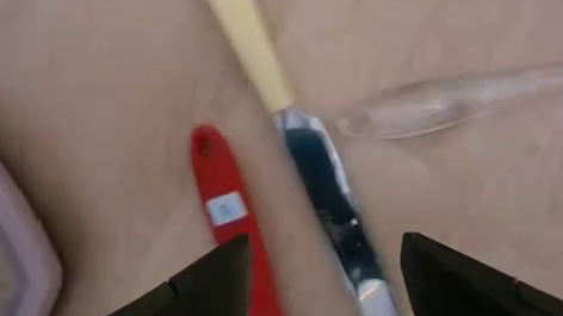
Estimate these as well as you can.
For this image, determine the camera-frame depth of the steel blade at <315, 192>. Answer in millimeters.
It's about 147 millimeters away.
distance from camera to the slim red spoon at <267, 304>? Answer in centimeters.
Looks like 14.1 centimeters.
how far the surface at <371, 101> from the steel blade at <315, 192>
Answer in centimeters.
Best guess: 4.1 centimeters.
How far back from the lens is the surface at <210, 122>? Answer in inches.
Around 6.2 inches.
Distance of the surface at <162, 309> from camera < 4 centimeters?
no
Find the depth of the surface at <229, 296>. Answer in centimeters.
I'd estimate 8.0 centimeters.
